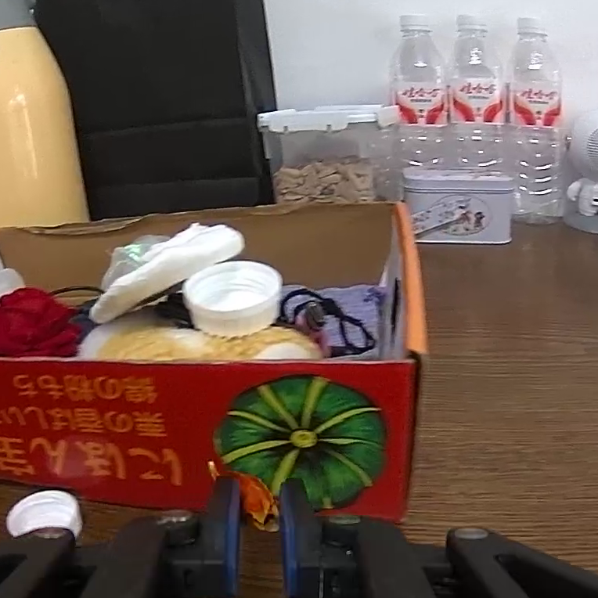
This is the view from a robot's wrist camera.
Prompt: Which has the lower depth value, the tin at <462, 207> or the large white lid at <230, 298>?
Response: large white lid

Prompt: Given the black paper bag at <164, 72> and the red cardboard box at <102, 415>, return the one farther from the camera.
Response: black paper bag

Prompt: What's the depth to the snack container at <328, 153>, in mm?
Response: 508

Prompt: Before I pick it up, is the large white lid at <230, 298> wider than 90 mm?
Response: No

